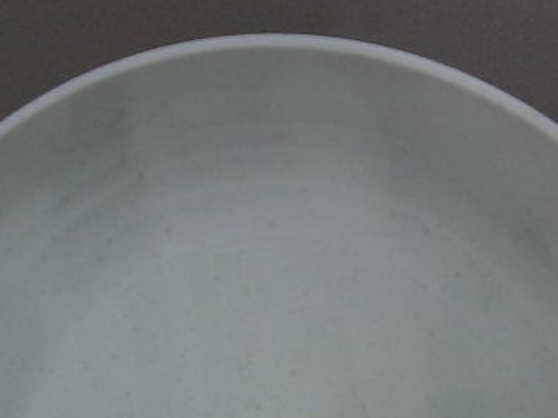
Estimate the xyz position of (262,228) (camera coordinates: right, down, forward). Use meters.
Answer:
(-0.004, 0.005, 0.173)

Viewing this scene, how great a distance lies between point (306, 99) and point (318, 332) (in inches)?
2.12

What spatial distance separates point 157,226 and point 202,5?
2.25 inches

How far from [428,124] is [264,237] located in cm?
4.7

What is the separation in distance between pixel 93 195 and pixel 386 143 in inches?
2.79

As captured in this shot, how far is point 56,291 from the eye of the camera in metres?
0.177

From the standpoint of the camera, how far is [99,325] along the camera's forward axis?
0.176 meters

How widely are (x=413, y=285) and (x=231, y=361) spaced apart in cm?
4.7

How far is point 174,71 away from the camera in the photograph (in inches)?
6.28

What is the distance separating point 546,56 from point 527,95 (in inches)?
0.40

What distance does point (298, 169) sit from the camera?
171 millimetres

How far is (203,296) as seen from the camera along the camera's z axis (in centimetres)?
17.3

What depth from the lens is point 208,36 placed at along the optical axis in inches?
7.25

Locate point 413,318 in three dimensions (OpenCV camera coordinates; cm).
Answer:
(3.1, 2.5, 16.5)

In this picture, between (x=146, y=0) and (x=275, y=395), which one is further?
(x=146, y=0)

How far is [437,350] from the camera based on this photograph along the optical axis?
16.3 centimetres

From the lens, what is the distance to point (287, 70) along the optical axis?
0.517ft

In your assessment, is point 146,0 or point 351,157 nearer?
point 351,157

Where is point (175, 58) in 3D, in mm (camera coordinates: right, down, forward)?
(-22, -32, 157)

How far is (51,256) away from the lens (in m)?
0.177
